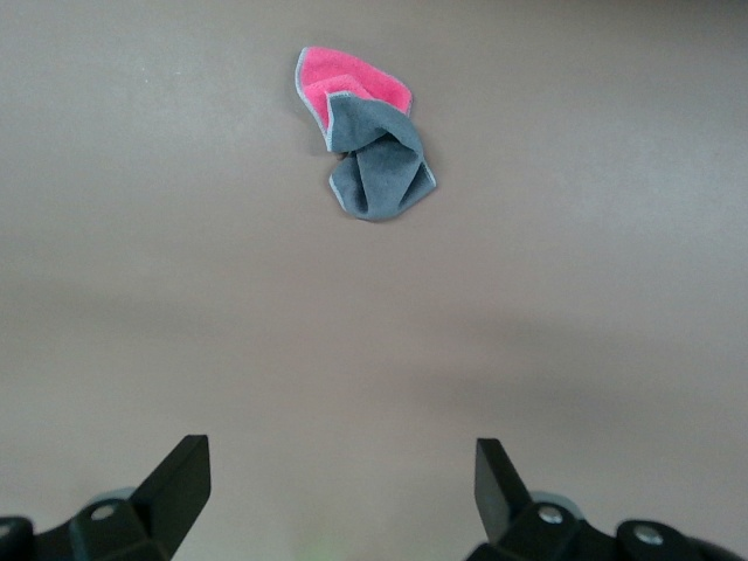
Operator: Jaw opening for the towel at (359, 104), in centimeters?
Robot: 9.7 cm
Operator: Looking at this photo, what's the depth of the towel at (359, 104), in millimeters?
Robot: 463 mm
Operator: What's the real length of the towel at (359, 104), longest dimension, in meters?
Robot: 0.195 m
